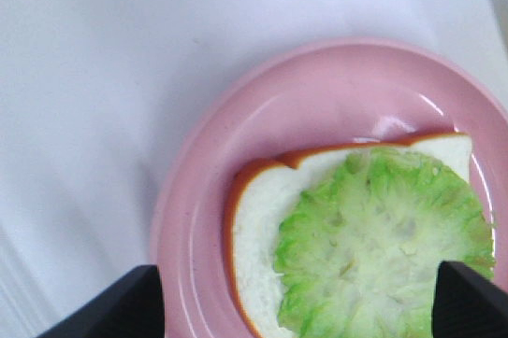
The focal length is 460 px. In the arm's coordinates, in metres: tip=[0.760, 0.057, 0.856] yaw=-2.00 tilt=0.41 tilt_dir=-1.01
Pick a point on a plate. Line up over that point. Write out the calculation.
Plate: pixel (340, 91)
Going straight down, the gripper lands at: (244, 237)
Error right in the image ≈ 0.051 m
Error up in the image ≈ 0.073 m
Image right, in the arm's axes = (cos(yaw), sin(yaw)) = (cos(-2.00), sin(-2.00)) = (-0.416, -0.909)
Image up, in the arm's axes = (-sin(yaw), cos(yaw)) = (0.909, -0.416)
Move = error right · image right + error up · image up = 0.051 · (-0.416, -0.909) + 0.073 · (0.909, -0.416) = (0.045, -0.077) m
Goal = tip + move = (0.760, 0.057) + (0.045, -0.077) = (0.805, -0.020) m
Distance to move = √(0.045² + (-0.077)²) = 0.089 m
Lined up already (within 0.02 m)? 0.089 ≥ 0.02, so no
